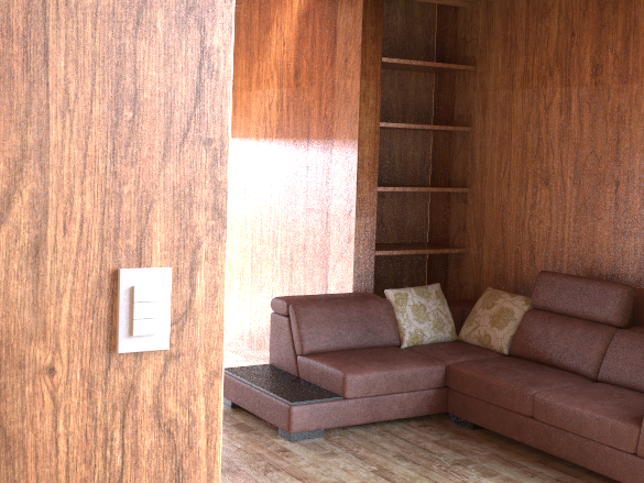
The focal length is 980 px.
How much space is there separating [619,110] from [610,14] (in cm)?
51

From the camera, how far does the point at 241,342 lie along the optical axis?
689cm

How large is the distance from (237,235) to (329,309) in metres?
1.95

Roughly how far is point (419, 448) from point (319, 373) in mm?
650

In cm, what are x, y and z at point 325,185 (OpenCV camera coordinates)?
(2, -34, 594)

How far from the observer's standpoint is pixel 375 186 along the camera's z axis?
5.70 m

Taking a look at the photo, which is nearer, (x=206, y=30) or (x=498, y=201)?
(x=206, y=30)

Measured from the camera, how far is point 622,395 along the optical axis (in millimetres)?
4350

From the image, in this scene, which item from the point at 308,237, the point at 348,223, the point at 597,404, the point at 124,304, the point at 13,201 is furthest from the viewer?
the point at 308,237

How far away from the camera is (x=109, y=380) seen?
146 centimetres

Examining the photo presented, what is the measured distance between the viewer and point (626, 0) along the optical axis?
4935 millimetres

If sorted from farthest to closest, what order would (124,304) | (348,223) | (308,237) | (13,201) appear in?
(308,237) → (348,223) → (124,304) → (13,201)

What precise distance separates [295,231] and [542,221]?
5.27 feet

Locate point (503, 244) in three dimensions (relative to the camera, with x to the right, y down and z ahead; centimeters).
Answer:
(108, 2, 580)

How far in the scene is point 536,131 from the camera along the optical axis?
5.53m

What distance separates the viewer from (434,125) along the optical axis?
587cm

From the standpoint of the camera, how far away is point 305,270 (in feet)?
20.2

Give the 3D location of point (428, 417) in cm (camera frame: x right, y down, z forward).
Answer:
(55, 91, 509)

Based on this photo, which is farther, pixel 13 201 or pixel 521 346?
pixel 521 346

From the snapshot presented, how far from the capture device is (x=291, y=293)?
20.8 feet

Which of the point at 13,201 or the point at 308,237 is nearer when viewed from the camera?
the point at 13,201

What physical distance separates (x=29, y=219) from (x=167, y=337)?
28 cm

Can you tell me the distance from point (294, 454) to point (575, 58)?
2603mm
